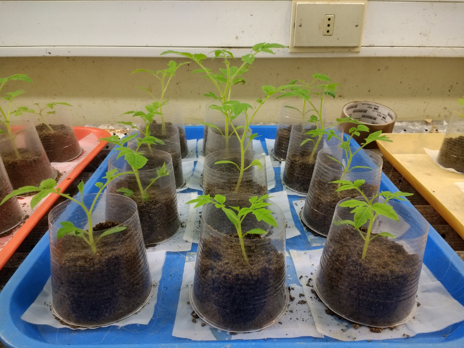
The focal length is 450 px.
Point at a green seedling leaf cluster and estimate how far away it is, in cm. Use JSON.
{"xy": [240, 214], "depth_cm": 37.6}
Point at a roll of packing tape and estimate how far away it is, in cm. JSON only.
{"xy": [369, 118], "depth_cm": 76.9}
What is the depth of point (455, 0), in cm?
70.3
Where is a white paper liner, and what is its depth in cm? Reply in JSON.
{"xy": [209, 333], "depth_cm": 40.2}
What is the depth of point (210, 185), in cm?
52.8
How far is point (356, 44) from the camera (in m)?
0.725
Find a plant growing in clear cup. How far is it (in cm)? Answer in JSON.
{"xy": [373, 258], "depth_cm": 40.1}
